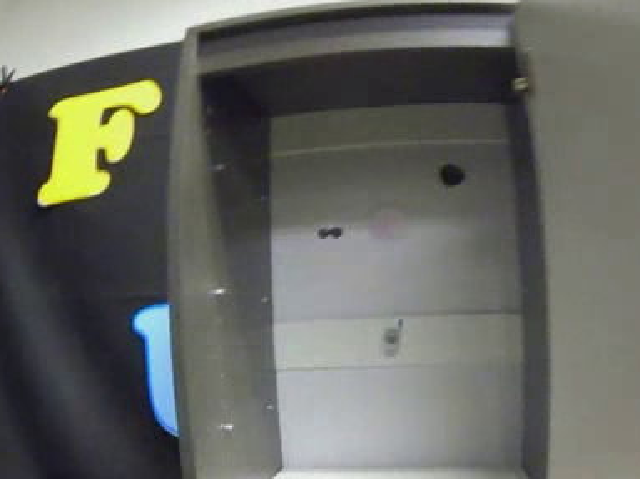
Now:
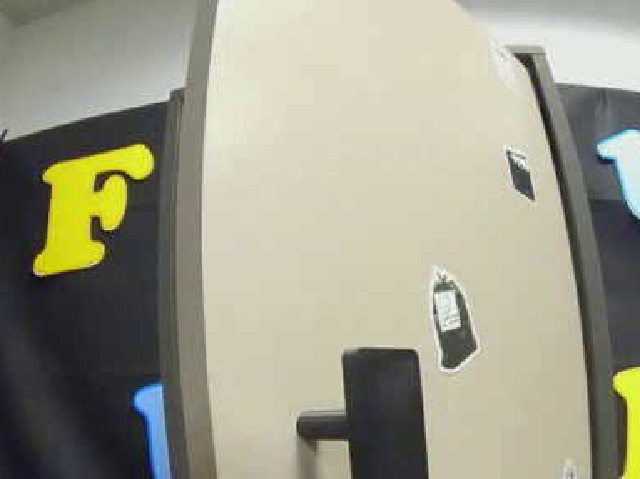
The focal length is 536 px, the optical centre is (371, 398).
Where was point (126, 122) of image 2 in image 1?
[134, 61]
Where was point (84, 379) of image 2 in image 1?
[84, 304]
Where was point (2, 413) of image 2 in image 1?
[3, 340]
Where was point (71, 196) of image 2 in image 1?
[77, 130]
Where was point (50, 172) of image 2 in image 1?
[57, 108]
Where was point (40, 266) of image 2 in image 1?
[45, 196]
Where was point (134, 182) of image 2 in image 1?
[140, 116]
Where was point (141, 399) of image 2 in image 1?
[141, 321]
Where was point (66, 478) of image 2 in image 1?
[64, 403]
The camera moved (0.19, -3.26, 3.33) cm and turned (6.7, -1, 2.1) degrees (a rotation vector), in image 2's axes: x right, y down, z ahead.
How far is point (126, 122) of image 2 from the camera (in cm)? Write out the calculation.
Same point in image 1: (134, 61)
Lens distortion: too large to triangulate
Depth ~ 96.7 cm
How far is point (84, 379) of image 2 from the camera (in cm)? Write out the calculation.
Same point in image 1: (84, 304)
Lens distortion: too large to triangulate
Depth ~ 93.3 cm
